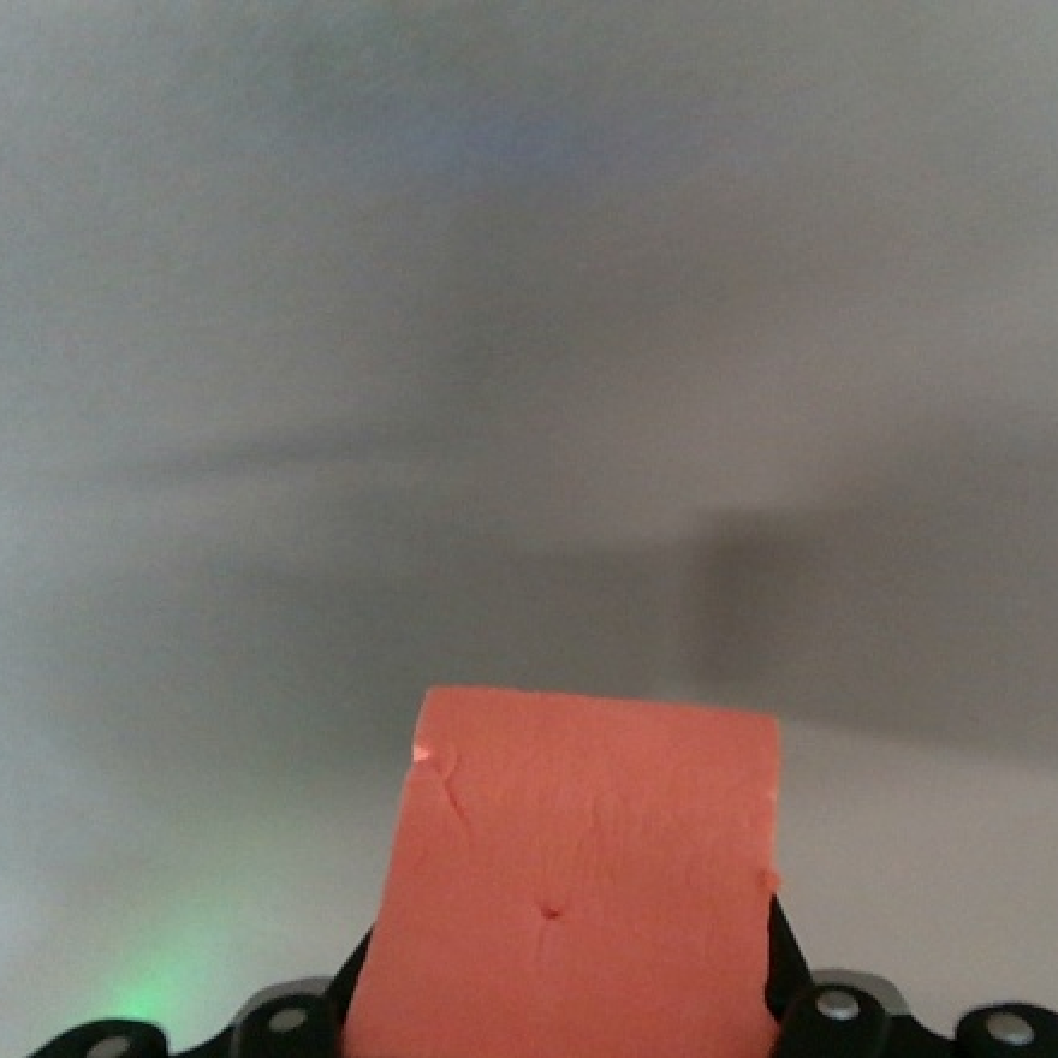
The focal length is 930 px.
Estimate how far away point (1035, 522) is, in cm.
19.4
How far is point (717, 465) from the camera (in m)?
0.203
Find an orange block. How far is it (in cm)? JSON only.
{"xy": [575, 907], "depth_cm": 13.7}
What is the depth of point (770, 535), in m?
0.211
